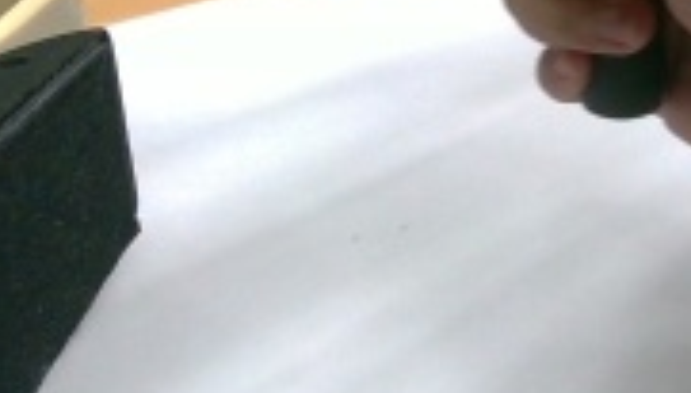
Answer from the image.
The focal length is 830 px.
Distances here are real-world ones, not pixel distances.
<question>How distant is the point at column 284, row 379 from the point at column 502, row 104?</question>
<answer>Approximately 188 millimetres</answer>
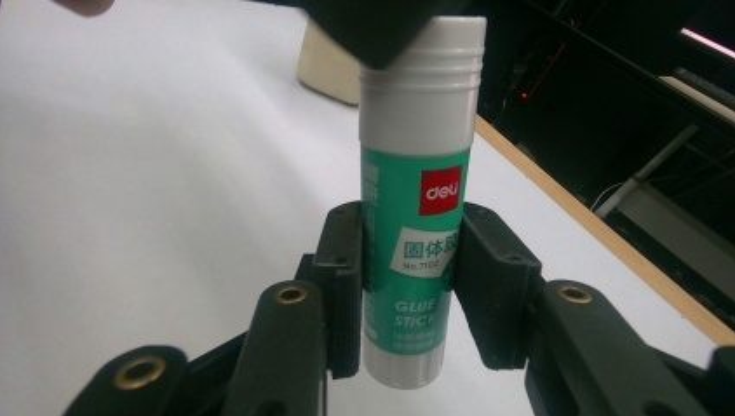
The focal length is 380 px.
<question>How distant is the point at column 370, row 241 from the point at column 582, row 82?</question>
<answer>Approximately 2105 millimetres</answer>
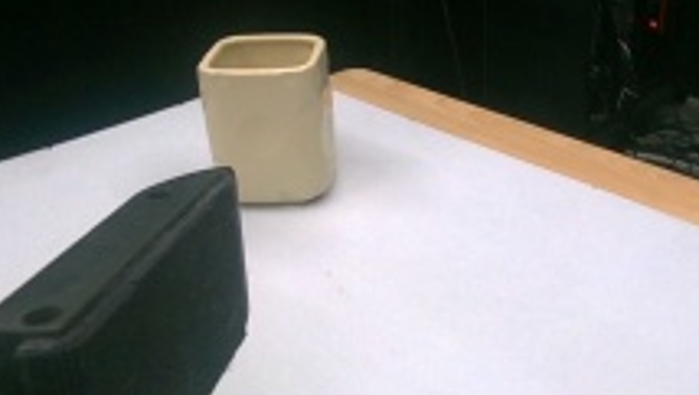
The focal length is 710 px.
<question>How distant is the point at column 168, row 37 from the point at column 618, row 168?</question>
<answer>Approximately 1068 millimetres</answer>
